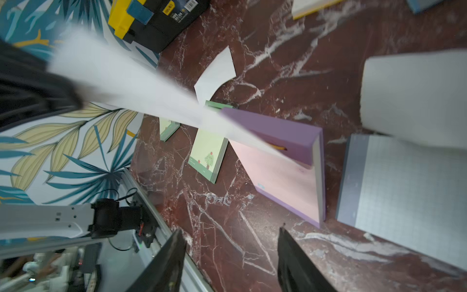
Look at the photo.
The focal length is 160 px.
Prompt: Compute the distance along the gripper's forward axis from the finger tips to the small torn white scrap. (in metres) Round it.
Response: 0.34

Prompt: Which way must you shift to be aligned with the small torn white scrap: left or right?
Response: left

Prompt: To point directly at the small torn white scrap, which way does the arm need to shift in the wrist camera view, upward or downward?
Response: up

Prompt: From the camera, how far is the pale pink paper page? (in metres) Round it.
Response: 0.16

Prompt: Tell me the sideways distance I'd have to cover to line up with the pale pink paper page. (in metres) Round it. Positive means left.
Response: -0.05

